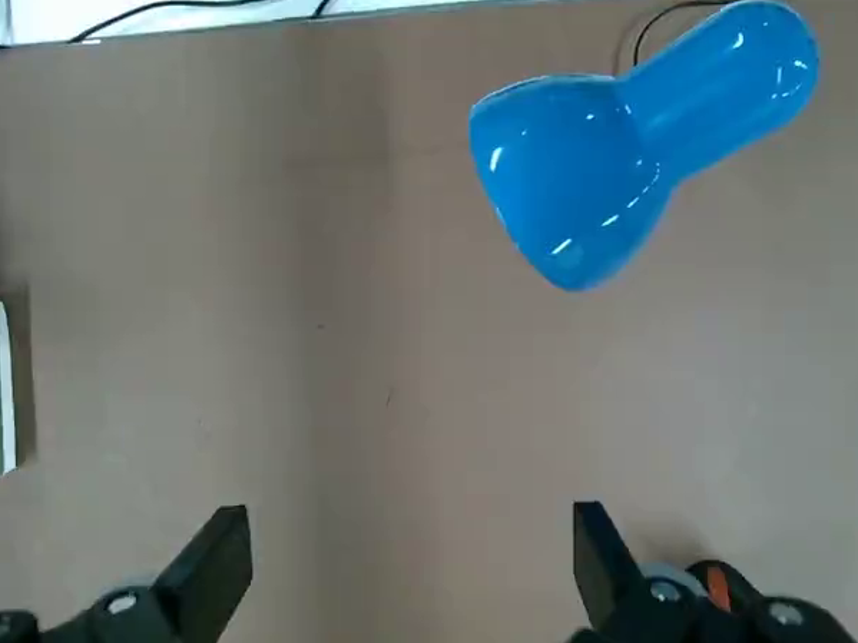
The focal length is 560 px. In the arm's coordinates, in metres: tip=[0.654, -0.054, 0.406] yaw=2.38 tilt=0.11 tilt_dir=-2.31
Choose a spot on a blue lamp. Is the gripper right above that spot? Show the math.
Blue lamp: pixel (632, 139)
Spot straight below the gripper: (441, 364)
Offset right in the image ≈ 0.086 m
Offset up in the image ≈ 0.126 m
Image right, in the arm's axes = (cos(yaw), sin(yaw)) = (cos(2.38), sin(2.38)) = (-0.724, 0.690)
Image up, in the arm's axes = (-sin(yaw), cos(yaw)) = (-0.690, -0.724)
Move = offset right * image right + offset up * image up = 0.086 * (-0.724, 0.690) + 0.126 * (-0.690, -0.724) = (-0.149, -0.032) m
New position = tip + move = (0.654, -0.054) + (-0.149, -0.032) = (0.505, -0.086) m
Distance to move = sqrt((-0.149)^2 + (-0.032)^2) = 0.152 m
Lined up (within 0.02 m)? 0.152 >= 0.02, so no
